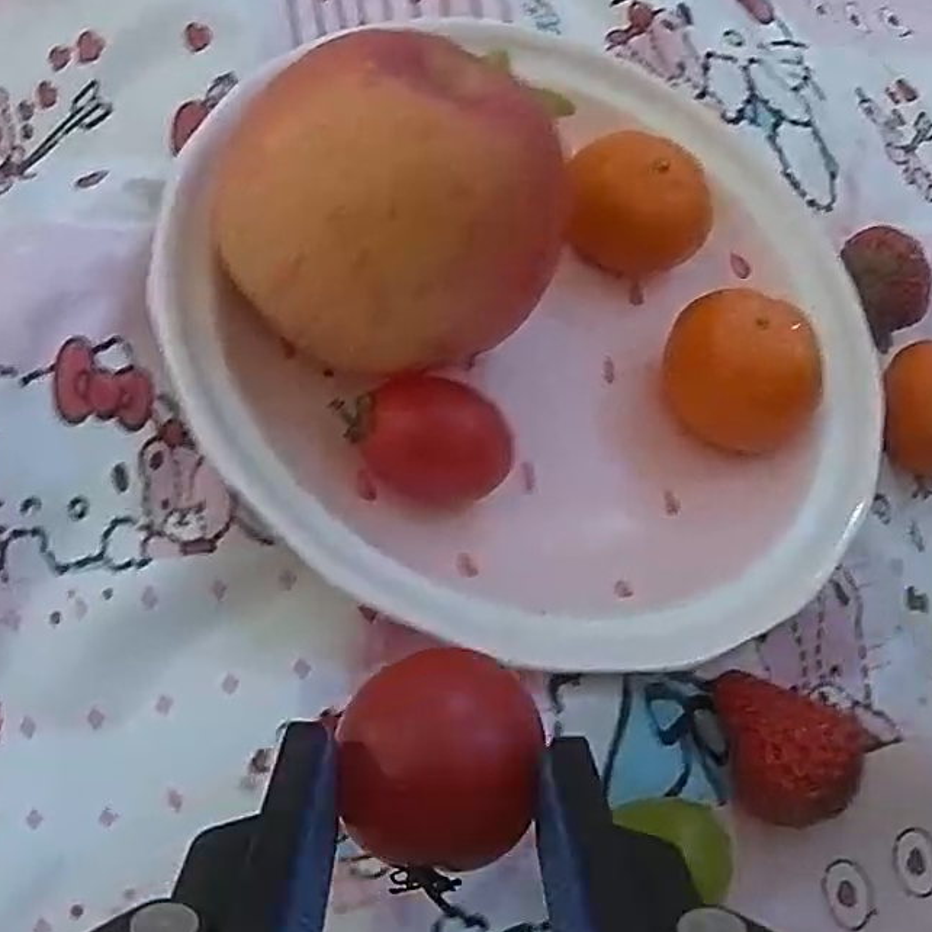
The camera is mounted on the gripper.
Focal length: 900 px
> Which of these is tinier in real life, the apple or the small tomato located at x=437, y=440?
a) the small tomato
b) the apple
a
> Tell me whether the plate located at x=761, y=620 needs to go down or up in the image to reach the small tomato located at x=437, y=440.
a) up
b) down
a
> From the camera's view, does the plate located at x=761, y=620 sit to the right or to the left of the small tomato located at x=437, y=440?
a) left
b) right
b
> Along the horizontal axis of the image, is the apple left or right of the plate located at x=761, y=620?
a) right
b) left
b
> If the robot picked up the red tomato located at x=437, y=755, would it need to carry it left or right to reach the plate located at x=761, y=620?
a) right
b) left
a
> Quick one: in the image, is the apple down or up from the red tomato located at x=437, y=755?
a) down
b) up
b
